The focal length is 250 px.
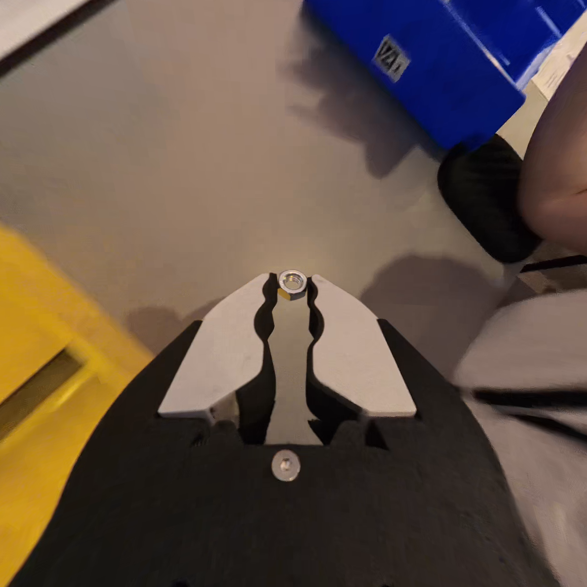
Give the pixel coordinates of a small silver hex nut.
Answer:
(292, 282)

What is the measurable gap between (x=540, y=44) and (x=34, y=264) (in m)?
0.656

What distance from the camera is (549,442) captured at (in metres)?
0.254

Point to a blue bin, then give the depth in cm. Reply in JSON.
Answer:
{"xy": [444, 63], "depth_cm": 26.2}

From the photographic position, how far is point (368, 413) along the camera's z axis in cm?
6.3

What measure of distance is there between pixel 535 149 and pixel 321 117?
0.821 feet

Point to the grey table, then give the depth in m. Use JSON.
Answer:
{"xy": [174, 159], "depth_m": 0.268}

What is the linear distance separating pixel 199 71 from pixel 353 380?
14.34 inches

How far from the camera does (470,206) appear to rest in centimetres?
32.8

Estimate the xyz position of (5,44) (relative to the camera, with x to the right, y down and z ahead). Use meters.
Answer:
(-0.274, -0.237, 0.234)

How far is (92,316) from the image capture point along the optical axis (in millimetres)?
210

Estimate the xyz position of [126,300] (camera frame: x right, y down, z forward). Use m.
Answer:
(-0.171, 0.008, 0.252)

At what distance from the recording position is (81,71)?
252 millimetres

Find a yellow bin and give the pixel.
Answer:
[41,333]

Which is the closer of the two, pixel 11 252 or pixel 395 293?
pixel 11 252

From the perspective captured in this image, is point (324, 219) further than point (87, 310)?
Yes

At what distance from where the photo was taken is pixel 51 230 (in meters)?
0.241

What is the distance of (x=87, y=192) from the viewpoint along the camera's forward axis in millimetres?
249

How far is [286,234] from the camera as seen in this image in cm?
29.2

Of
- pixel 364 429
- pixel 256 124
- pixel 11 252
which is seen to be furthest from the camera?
pixel 256 124

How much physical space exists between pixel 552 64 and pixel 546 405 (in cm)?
52.2
